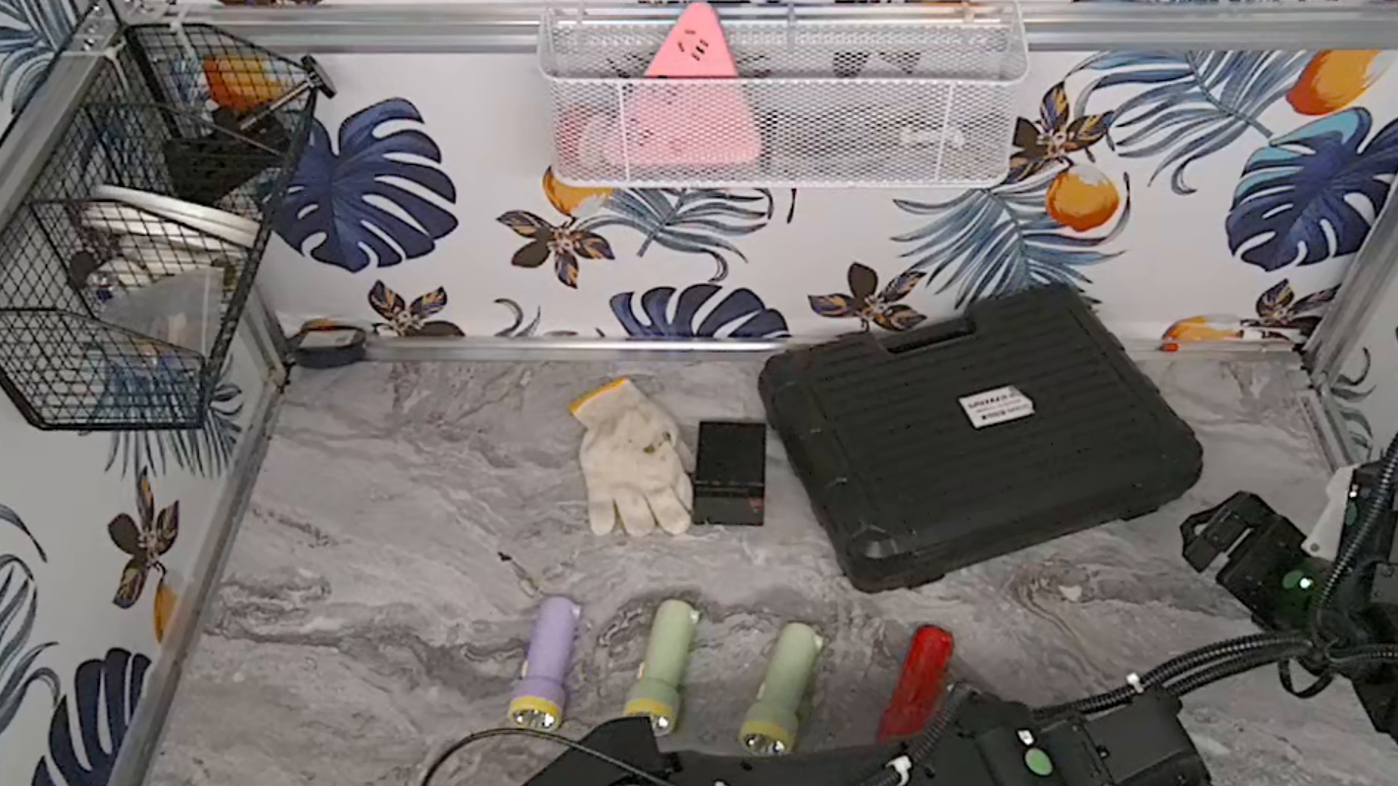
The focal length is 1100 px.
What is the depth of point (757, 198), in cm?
113.2
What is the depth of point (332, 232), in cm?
116.5
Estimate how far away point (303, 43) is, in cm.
95.4
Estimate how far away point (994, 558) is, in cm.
105.6
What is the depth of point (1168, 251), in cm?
118.0
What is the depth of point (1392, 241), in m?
1.110
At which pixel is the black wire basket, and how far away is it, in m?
(96, 267), 0.862 m
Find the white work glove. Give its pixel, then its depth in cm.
(637, 477), 112.2 cm
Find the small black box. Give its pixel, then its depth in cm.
(730, 469), 108.3 cm
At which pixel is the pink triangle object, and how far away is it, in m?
(695, 92), 0.939 m
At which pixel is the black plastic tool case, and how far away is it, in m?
(919, 449), 1.060 m
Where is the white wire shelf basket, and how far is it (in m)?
(695, 92), 0.939 m
